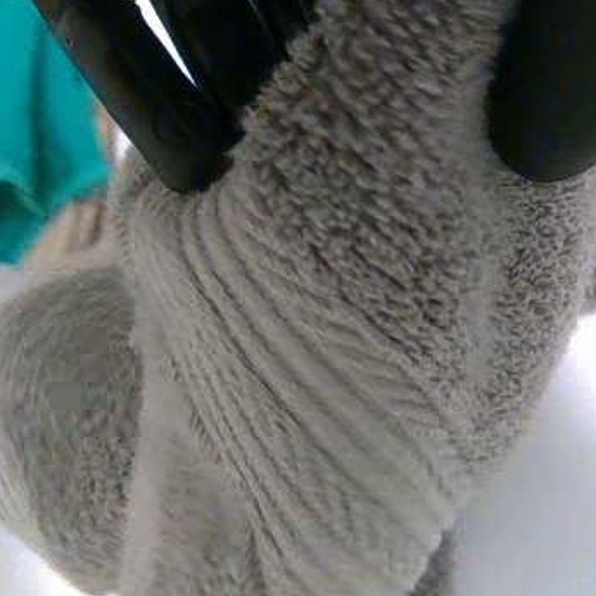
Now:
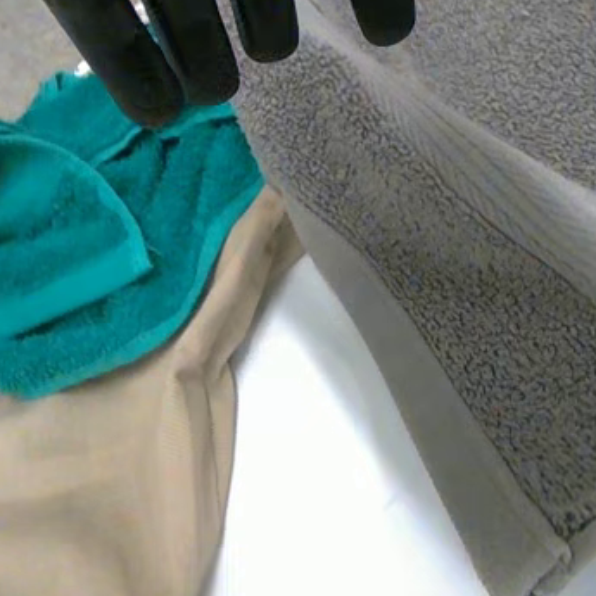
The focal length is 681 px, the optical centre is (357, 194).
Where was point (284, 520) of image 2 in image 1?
out of view
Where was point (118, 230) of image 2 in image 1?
out of view
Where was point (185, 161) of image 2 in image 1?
out of view
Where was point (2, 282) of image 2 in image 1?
out of view
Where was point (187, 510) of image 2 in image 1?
out of view
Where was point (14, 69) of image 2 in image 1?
out of view
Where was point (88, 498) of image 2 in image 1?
out of view
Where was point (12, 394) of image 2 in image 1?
out of view
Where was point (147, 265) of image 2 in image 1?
out of view
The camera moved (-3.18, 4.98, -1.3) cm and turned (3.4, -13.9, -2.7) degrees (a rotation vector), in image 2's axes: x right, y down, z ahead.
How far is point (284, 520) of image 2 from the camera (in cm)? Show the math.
In image 1: out of view, so can't triangulate
Depth ~ 22.9 cm
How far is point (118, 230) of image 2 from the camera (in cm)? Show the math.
In image 1: out of view, so can't triangulate
Depth ~ 29.3 cm
